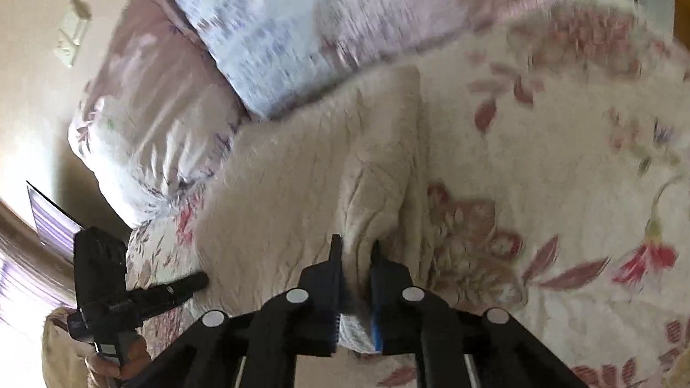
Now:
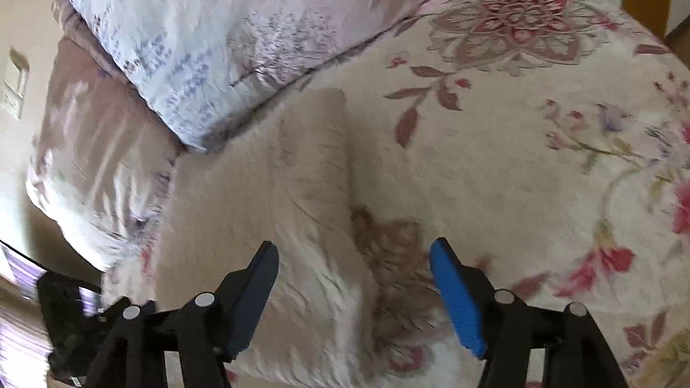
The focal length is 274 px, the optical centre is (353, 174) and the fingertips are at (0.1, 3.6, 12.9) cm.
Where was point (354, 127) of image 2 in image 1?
[434, 111]
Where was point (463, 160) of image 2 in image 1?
[536, 150]
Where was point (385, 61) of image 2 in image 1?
[465, 55]
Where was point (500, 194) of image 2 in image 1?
[568, 184]
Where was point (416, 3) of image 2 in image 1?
[494, 6]
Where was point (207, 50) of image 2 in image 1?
[292, 19]
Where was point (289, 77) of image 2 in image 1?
[367, 59]
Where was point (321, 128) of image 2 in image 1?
[401, 110]
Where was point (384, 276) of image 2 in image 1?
[456, 250]
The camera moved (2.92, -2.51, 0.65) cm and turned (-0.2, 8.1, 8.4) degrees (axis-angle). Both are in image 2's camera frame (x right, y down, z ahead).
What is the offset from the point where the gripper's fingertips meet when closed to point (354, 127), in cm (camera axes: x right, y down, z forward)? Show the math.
Same point in image 1: (434, 111)
Lens distortion: too large to triangulate
Depth ≈ 23.5 cm
Right of the camera = (x − centre x) × depth / focal length = (354 − 353) × 23.5 / 274 = 0.1 cm
Down from the camera = (y − centre y) × depth / focal length = (127 − 174) × 23.5 / 274 = -4.0 cm
Offset = (right, down, depth) − fingertips = (0.1, -4.0, 23.5) − (0.1, 3.6, 12.9) = (0.0, -7.6, 10.6) cm
Is that point where the fingertips would close? no
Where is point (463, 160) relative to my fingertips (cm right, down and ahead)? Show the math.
Same point in image 1: (536, 150)
Lens distortion: too large to triangulate
Depth ≈ 17.0 cm
Right of the camera ≈ 7.2 cm
Down from the camera ≈ -0.9 cm
Offset = (right, down, depth) − fingertips = (7.2, -0.9, 17.0) − (0.1, 3.6, 12.9) = (7.1, -4.5, 4.1) cm
Is that point where the fingertips would close? no
